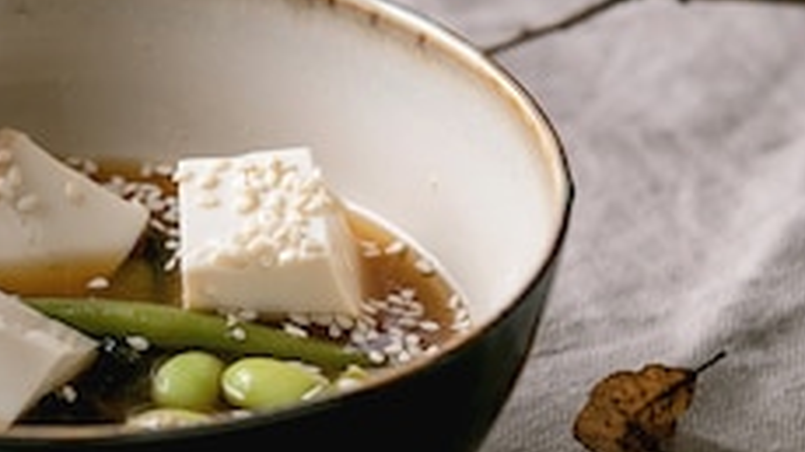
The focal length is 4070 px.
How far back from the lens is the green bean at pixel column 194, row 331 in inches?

26 in or so.

